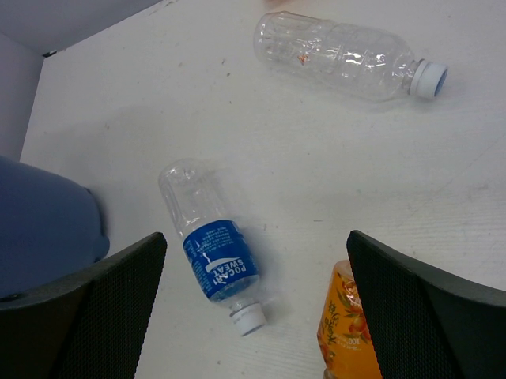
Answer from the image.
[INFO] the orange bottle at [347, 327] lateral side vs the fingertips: Right.
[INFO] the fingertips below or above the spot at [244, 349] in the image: Above.
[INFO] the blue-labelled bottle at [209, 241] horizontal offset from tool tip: 4.9 cm to the left.
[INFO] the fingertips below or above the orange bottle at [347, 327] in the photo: Above.
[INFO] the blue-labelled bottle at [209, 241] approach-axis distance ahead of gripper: 8.5 cm.
